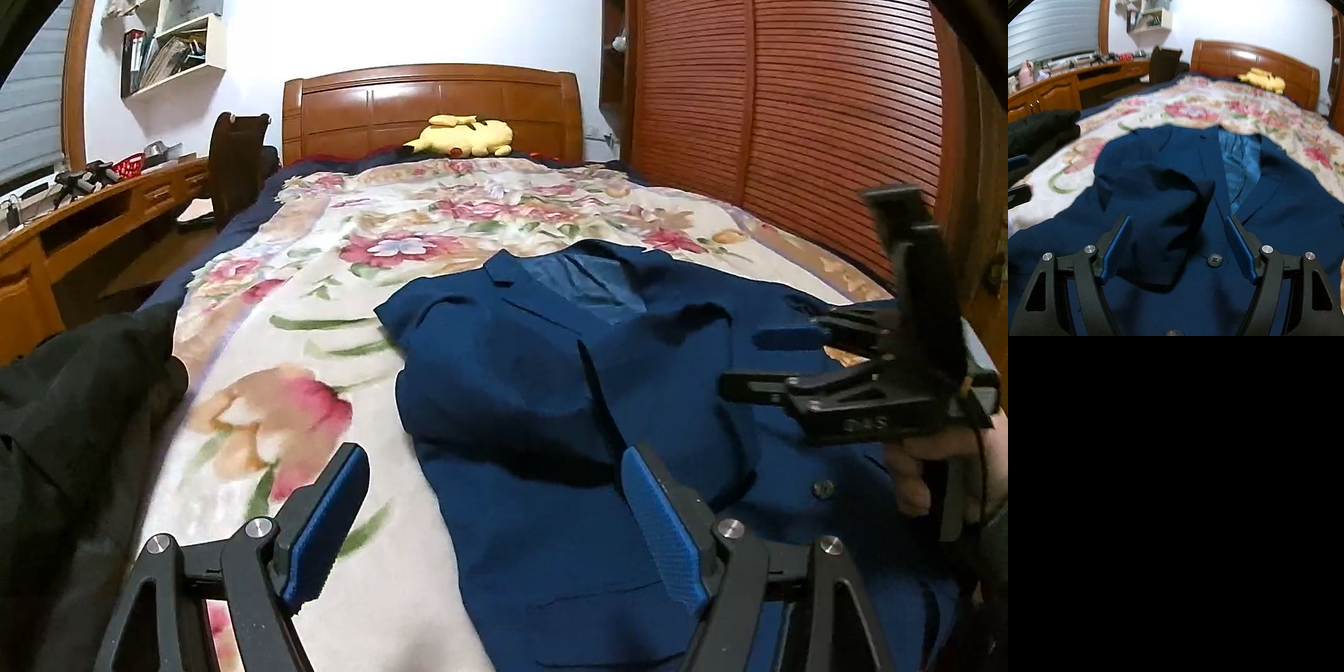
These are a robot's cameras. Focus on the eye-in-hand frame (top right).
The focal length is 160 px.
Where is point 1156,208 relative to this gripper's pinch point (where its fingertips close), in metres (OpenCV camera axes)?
(-0.022, -0.002, 0.020)

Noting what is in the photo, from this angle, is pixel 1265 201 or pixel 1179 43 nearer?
pixel 1265 201

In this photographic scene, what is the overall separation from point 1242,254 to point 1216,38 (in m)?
1.813

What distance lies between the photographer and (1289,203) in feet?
0.709

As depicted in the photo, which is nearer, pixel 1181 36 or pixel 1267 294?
pixel 1267 294

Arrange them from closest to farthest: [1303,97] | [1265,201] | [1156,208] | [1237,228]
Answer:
[1237,228] → [1156,208] → [1265,201] → [1303,97]

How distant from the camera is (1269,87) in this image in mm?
1059

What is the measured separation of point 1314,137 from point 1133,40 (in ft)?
7.048

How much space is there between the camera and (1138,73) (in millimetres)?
1449

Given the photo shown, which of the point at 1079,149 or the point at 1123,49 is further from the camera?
the point at 1123,49

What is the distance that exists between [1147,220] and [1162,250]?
1.22 inches

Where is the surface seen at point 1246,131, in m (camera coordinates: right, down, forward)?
(0.241, -0.125, 0.505)

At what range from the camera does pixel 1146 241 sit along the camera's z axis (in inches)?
5.22

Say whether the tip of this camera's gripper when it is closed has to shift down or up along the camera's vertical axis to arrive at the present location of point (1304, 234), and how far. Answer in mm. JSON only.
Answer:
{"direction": "down", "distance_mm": 59}

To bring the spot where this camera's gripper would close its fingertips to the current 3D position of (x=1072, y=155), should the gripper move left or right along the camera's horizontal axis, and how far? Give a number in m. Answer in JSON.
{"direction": "left", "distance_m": 0.268}

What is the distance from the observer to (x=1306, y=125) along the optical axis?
667 millimetres

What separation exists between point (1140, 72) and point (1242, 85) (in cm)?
103.4

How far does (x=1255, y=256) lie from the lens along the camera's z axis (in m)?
0.065

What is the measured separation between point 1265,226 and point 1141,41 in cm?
217.6

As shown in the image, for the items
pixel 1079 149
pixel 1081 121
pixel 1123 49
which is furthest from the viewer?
pixel 1123 49

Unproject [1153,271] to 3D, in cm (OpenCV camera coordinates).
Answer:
(-2.1, 9.7, 12.9)

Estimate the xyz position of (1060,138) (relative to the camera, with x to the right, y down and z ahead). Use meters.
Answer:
(-0.331, -0.087, 0.370)

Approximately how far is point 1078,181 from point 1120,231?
248 mm

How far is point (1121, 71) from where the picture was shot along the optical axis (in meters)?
1.260

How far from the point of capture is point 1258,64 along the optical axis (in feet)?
3.716

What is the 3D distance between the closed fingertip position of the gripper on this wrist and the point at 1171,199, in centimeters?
2.6

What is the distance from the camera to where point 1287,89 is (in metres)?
1.106
